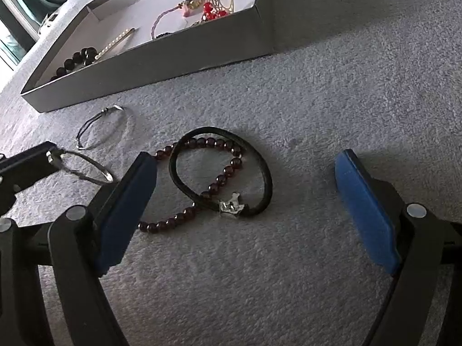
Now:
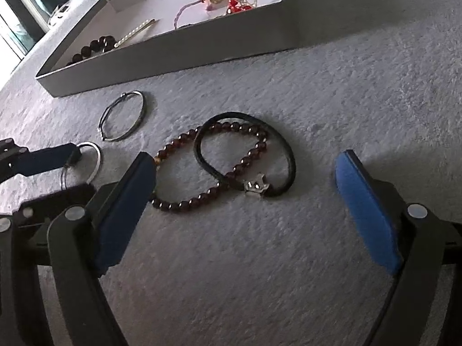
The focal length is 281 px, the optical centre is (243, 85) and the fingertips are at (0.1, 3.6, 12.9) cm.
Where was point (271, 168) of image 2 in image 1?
[246, 187]
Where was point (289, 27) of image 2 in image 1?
[266, 31]
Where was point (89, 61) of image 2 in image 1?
[71, 76]
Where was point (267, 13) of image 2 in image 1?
[241, 18]
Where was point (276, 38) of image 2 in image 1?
[253, 44]
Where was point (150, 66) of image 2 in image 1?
[129, 78]
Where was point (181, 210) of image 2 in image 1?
[159, 230]
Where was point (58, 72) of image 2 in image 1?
[41, 88]
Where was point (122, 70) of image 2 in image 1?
[102, 84]
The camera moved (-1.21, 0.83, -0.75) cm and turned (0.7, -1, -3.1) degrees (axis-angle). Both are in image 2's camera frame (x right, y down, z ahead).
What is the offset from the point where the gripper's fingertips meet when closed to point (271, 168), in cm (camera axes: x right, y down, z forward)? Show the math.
In image 1: (246, 187)
Lens distortion: small
Corrected for the turn = (246, 187) rotated by (-0.7, 1, 3.1) degrees = (245, 191)
Shift in x = 245 - 271 = -26 px
Pixels from centre = 245 - 243 = 2 px
Depth = (focal length * move right - pixels from centre * move ahead) / shift = (281 * (-1.21) - 2 * (-0.75)) / (-26) = (-340.01 - (-1.5)) / (-26) = -338.51 / (-26) = 13.0 cm
Right of the camera ~ 1.3 cm
Down from the camera ~ 4.0 cm
Offset = (right, down, depth) - fingertips = (1.3, 4.0, 13.0) - (0.1, 3.6, 12.9) = (1.2, 0.4, 0.1) cm
Between the fingers? yes
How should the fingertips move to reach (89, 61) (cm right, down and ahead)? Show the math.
In image 1: (71, 76)
Lens distortion: too large to triangulate
Depth ~ 22.1 cm
Right of the camera ~ -13.5 cm
Down from the camera ~ -2.1 cm
Offset = (right, down, depth) - fingertips = (-13.5, -2.1, 22.1) - (0.1, 3.6, 12.9) = (-13.6, -5.7, 9.2) cm
Between the fingers? no
